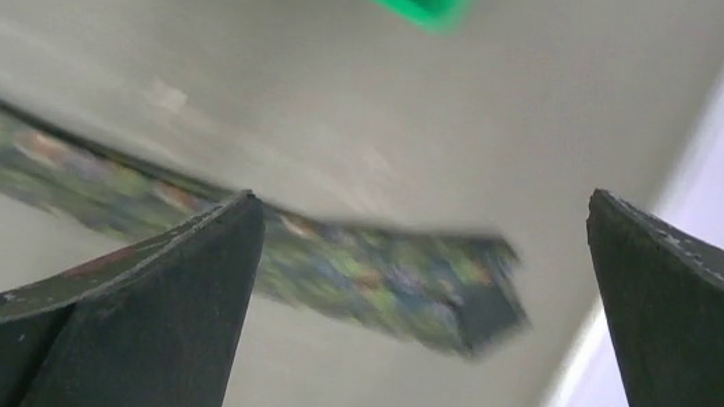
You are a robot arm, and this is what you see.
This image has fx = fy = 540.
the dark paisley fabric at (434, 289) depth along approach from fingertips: 10.2 centimetres
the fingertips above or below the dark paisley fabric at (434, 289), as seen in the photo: above
